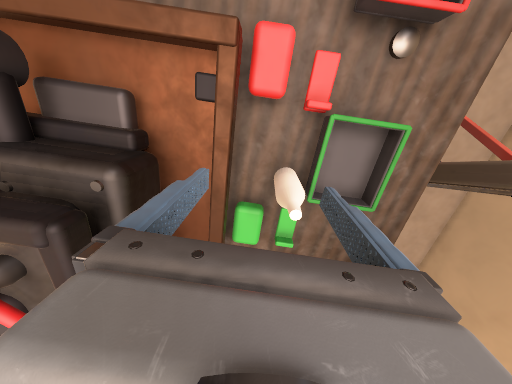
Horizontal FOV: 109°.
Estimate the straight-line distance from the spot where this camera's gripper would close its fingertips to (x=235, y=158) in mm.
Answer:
356

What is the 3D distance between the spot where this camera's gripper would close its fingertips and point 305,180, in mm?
380

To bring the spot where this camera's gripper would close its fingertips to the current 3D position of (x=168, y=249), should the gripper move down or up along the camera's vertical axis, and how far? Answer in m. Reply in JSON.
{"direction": "down", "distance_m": 0.027}

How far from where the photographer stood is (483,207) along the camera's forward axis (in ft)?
4.118

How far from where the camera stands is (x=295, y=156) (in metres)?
0.533

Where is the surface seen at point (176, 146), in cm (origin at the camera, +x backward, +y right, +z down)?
(-50.1, -21.7, -12.4)

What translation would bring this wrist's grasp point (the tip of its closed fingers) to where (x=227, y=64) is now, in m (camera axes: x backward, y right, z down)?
(-0.173, -0.070, -0.259)

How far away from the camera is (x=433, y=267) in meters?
1.526

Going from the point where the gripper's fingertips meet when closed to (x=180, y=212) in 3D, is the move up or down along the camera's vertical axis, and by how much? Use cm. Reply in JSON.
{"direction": "down", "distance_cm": 2.1}

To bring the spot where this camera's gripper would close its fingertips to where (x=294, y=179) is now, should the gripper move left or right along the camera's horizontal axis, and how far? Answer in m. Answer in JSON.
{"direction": "right", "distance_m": 0.084}

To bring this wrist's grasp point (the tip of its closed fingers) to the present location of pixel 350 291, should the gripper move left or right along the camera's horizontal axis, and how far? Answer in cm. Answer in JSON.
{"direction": "right", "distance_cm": 2.2}

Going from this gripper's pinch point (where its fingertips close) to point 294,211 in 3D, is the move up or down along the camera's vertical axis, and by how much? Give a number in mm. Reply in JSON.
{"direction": "down", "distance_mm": 43}

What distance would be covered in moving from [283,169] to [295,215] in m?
0.204

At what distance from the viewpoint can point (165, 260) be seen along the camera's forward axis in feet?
0.215

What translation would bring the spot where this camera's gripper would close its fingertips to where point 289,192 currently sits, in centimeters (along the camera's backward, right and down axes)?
(-19.9, 6.3, 0.6)

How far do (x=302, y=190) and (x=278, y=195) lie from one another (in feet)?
0.185

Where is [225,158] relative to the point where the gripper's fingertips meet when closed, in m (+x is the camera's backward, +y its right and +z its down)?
(-0.251, -0.087, -0.079)

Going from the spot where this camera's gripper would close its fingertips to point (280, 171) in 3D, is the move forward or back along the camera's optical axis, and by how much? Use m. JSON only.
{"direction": "forward", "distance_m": 0.317}

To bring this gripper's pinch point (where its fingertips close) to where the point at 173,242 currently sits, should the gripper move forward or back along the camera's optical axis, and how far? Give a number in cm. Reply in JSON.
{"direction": "back", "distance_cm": 13.4}

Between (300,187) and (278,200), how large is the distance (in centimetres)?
5.9
